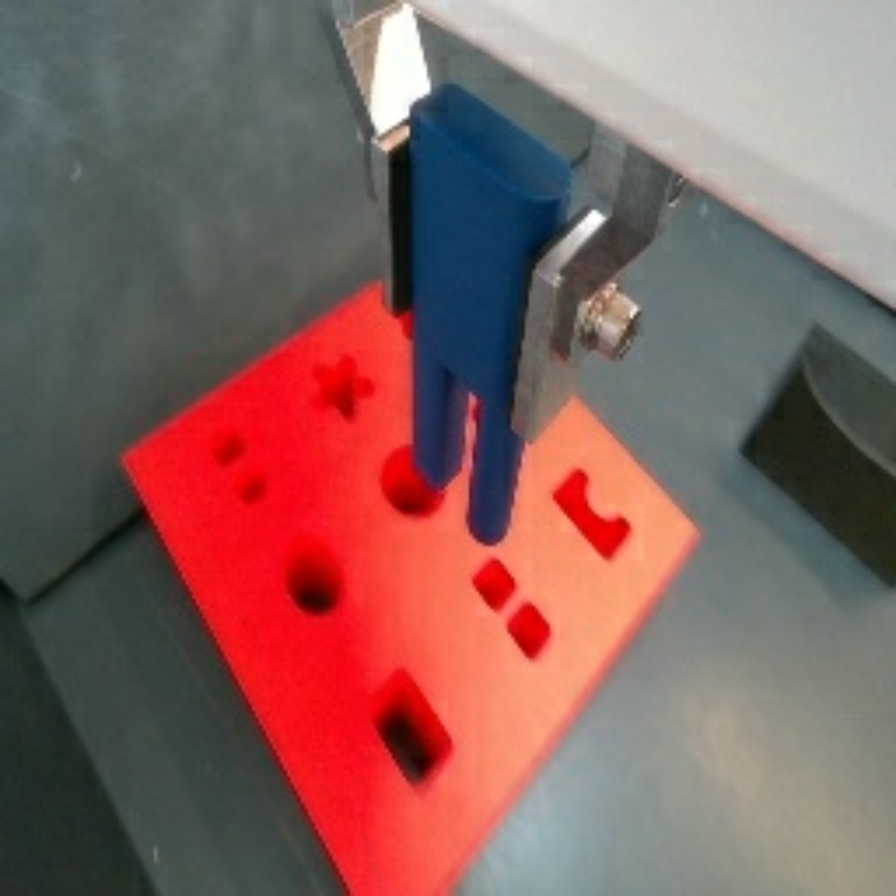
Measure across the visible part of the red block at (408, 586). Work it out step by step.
Actual size ≈ 23.3 cm
Edge pixels: (246, 696), (621, 445)
Size in pixels = √((621 - 246)² + (696 - 445)²) = 451 px
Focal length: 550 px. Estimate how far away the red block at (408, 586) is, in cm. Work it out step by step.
Depth = focal length × actual size / size in pixels = 550 × 23.3 / 451 = 28.4 cm
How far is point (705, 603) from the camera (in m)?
0.350
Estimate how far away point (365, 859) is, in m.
0.224
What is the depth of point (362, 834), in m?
0.227
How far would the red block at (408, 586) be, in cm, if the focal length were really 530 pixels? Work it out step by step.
Depth = focal length × actual size / size in pixels = 530 × 23.3 / 451 = 27.4 cm
